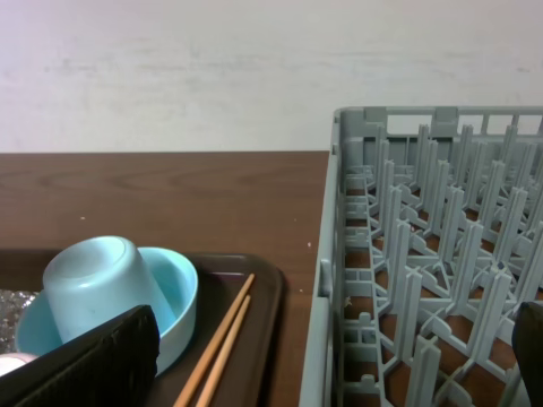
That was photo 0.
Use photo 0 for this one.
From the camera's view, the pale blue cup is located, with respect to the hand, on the left.
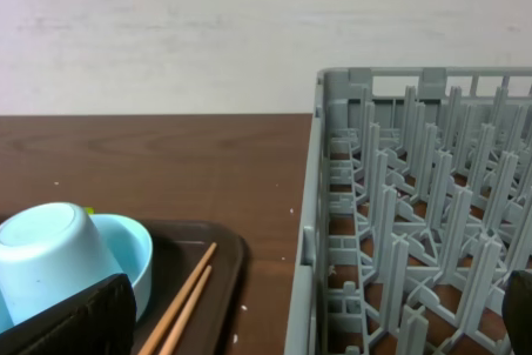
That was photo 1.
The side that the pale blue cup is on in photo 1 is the left.
